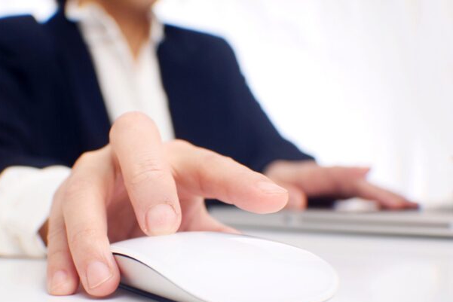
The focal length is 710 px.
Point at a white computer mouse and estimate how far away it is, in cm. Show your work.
Position in the image: (224, 273)
Edges: (116, 259), (335, 284)
Size in the image = √((335 − 116)² + (284 − 259)²) = 220 px
True size ≈ 8.5 cm
Distance = focal length × true size / size in the image = 710 × 8.5 / 220 = 27.4 cm
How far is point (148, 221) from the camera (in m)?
0.307
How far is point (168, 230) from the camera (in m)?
0.309
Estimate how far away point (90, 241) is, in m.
0.302
